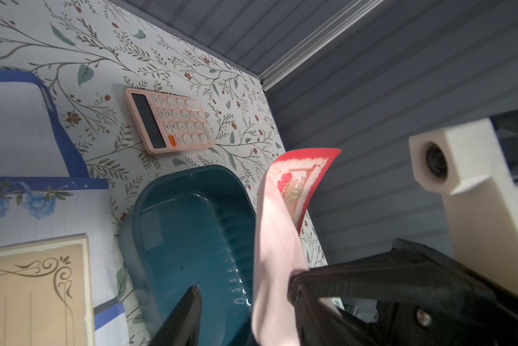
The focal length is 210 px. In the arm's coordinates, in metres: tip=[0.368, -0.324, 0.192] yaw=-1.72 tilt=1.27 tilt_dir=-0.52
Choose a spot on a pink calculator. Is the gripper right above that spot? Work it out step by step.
Pink calculator: pixel (169, 120)
Going straight down, the gripper lands at: (100, 317)
Offset right in the picture ≈ 0.004 m
Offset up in the picture ≈ 0.225 m
Picture right, in the arm's axes = (cos(yaw), sin(yaw)) = (cos(-1.72), sin(-1.72)) = (-0.149, -0.989)
Picture up, in the arm's axes = (-sin(yaw), cos(yaw)) = (0.989, -0.149)
Move = offset right × picture right + offset up × picture up = 0.004 × (-0.149, -0.989) + 0.225 × (0.989, -0.149) = (0.222, -0.037) m
New position = tip + move = (0.368, -0.324) + (0.222, -0.037) = (0.590, -0.361) m
Length of the move = √(0.222² + (-0.037)²) = 0.225 m
Lined up (within 0.02 m)? 0.225 ≥ 0.02, so no
